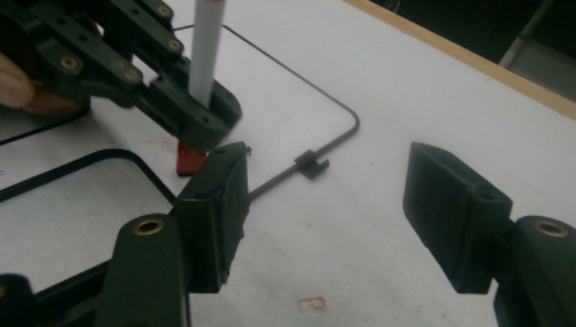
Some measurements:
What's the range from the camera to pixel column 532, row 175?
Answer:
Estimated at 26.3 cm.
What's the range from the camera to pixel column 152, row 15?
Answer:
Estimated at 17.0 cm.
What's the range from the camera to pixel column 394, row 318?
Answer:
Estimated at 16.6 cm.
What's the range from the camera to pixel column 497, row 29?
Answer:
Estimated at 145.1 cm.
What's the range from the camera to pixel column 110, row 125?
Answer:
Estimated at 22.3 cm.
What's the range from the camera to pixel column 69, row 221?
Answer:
Estimated at 17.6 cm.
